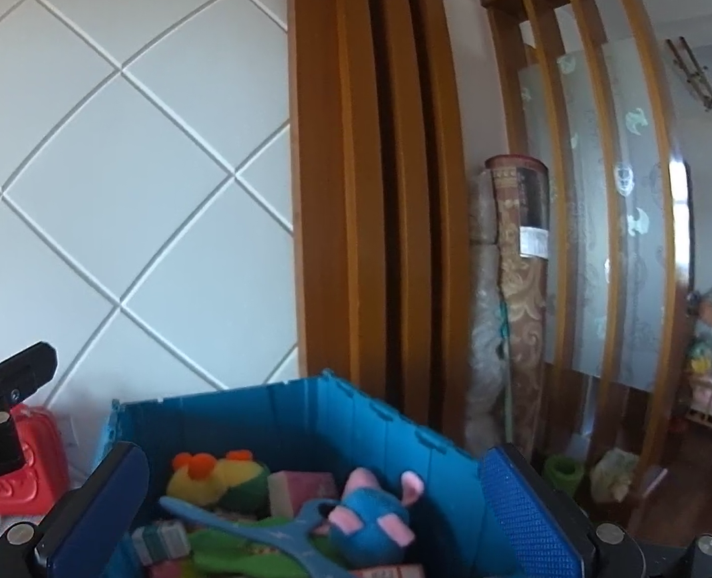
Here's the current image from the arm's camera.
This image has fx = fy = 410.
The estimated depth of the open blue crate near (271, 424) from the camera is 70 centimetres.
The real-world distance between the open blue crate near (271, 424) and point (100, 225) is approximately 59 centimetres.
distance from the yellow-green plush near (217, 474) to point (542, 314) is roughly 109 centimetres
The distance between the lens and point (360, 354) is 98 centimetres.
The yellow-green plush near (217, 474) sits 54 centimetres from the camera.
From the camera, point (144, 430) is more distant than the blue plush mouse near (370, 521) by 21 centimetres.
Given point (205, 292) and point (518, 189), the farther one from the lens is point (518, 189).
